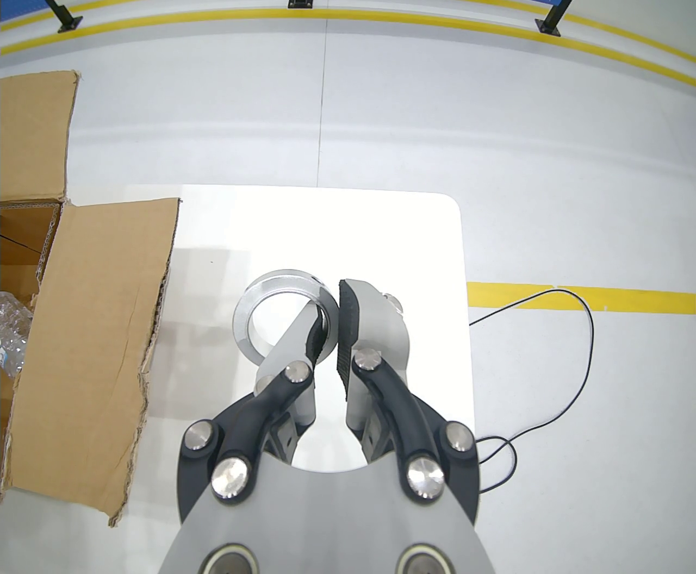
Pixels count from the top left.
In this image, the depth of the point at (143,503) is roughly 29.7 centimeters.
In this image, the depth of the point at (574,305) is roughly 95.3 centimeters.
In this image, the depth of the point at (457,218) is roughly 39.2 centimeters.
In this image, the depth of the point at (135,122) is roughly 113.9 centimeters.
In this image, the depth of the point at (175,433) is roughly 31.7 centimeters.
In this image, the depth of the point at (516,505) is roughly 73.1 centimeters.
